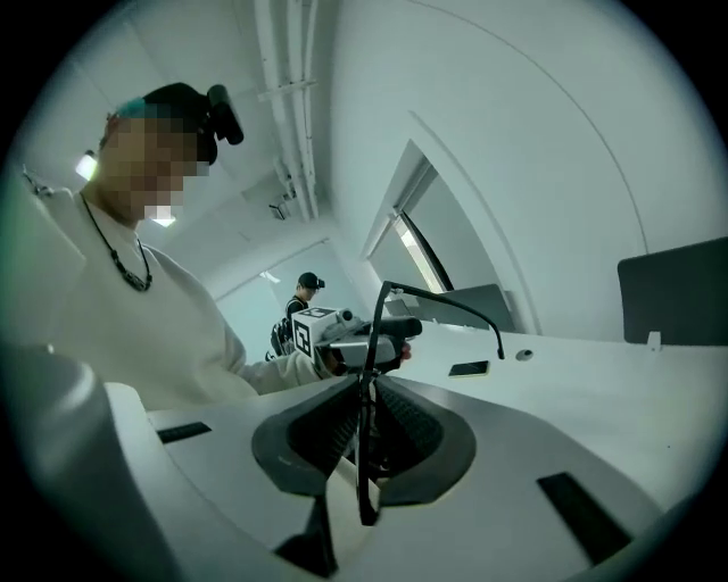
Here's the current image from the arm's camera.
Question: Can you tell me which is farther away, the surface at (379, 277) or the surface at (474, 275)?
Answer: the surface at (379, 277)

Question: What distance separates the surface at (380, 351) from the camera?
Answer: 19cm

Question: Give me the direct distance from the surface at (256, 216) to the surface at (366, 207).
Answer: 198cm

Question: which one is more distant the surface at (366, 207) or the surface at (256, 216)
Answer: the surface at (256, 216)

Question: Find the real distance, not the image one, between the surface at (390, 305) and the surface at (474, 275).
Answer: 121cm

